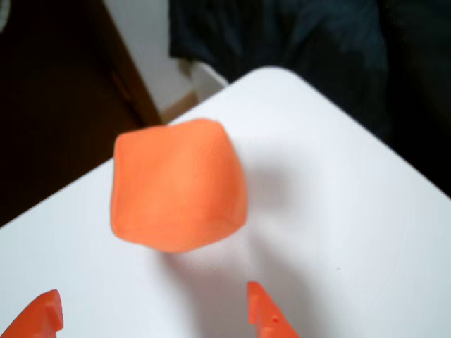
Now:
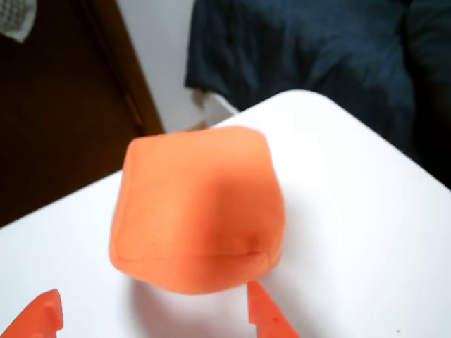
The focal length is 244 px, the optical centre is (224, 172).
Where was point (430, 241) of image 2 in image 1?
[375, 196]
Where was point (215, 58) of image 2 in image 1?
[197, 25]
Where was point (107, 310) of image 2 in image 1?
[111, 268]
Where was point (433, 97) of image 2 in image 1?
[404, 58]
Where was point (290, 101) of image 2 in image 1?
[259, 77]
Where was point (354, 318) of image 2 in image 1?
[307, 260]
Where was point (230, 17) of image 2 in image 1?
out of view
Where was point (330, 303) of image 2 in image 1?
[288, 250]
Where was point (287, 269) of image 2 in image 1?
[254, 226]
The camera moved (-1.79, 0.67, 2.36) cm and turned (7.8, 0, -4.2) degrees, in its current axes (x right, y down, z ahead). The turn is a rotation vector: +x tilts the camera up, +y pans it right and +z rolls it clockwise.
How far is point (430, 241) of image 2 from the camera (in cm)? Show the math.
Match in image 1: (375, 196)
Lens distortion: small
With the camera's turn undone = (375, 196) rotated by (-7.8, 0, 4.2) degrees = (376, 242)
Disparity in x = 376 - 430 = -54 px
Pixels from centre = 376 - 224 = 152 px
Depth = (focal length × move right - pixels from centre × move ahead) / disparity = (244 × (-1.79) - 152 × 2.36) / (-54) = (-436.76 - 358.72) / (-54) = -795.48 / (-54) = 14.7 cm
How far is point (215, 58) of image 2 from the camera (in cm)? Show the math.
Match in image 1: (197, 25)
Lens distortion: small
With the camera's turn undone = (197, 25) rotated by (-7.8, 0, 4.2) degrees = (208, 66)
Disparity in y = 66 - 58 = 8 px, too small to triangulate
Depth by eye ≈ 58.0 cm
